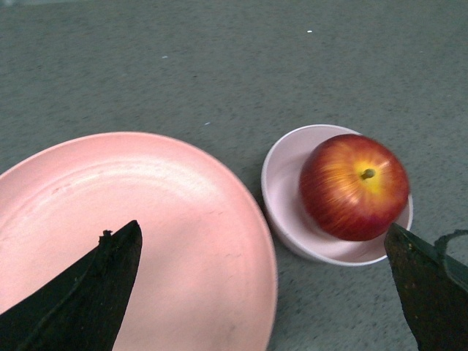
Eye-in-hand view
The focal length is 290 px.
whats the distance gripper tips -> the plate at 203,294
Reply in plain English. Looks like 13.1 cm.
Figure out the distance from the fingertips to the apple. Reply in plain English. About 11.6 cm straight-line.
Fingertips to the bowl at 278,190: how far? Reply in plain English. The bowl is 15.2 cm away.
